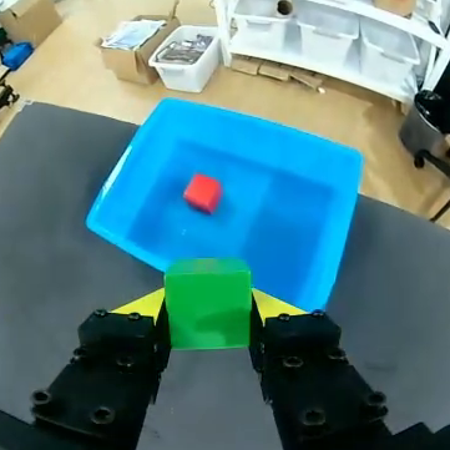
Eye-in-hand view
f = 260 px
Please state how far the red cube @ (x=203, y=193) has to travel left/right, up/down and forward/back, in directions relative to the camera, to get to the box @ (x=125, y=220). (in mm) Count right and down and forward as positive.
-90, 29, 15
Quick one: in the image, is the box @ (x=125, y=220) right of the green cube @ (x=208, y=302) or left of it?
left
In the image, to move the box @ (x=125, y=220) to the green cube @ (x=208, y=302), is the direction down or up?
down
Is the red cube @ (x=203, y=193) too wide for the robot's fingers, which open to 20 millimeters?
Yes
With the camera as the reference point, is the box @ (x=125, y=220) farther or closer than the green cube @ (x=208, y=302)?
farther
